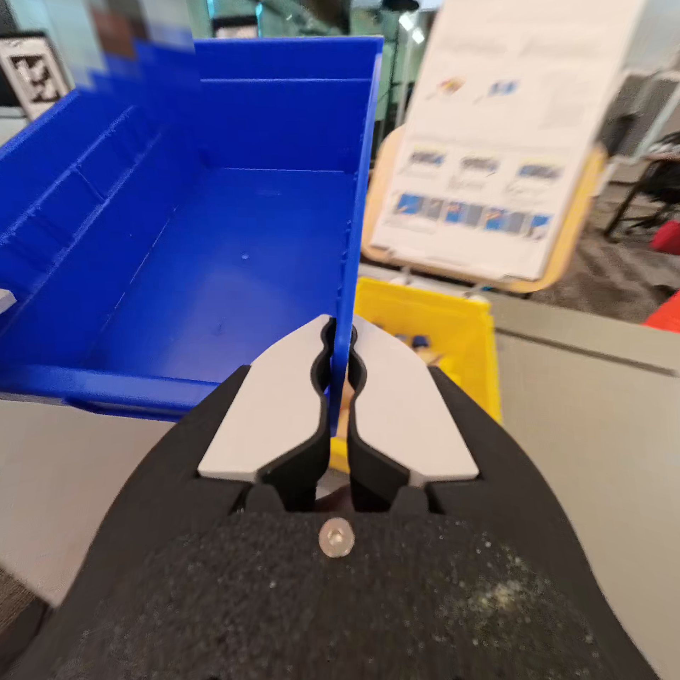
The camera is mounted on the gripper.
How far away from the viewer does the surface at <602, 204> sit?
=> about 4.975 m
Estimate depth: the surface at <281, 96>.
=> about 0.254 m
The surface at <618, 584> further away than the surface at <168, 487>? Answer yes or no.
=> yes
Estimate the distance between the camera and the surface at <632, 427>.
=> about 0.402 m
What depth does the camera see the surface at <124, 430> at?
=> about 0.351 m
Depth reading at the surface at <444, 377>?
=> about 0.091 m
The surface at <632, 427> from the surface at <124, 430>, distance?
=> about 0.678 m
